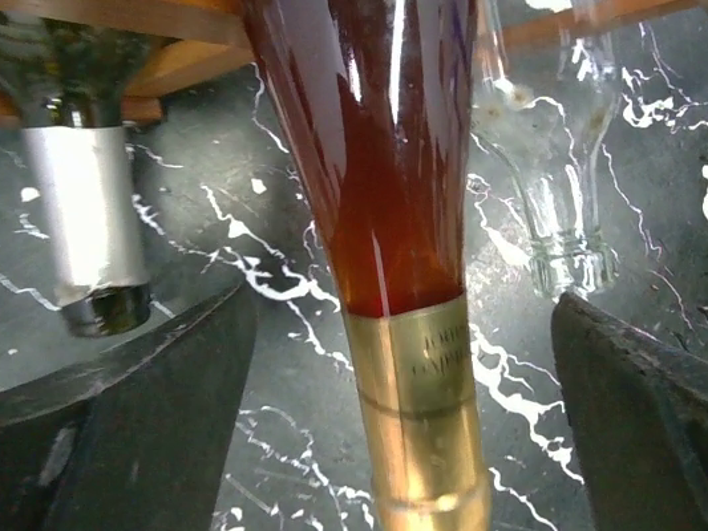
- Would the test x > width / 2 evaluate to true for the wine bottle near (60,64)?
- no
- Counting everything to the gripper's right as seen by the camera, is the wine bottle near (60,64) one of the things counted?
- no
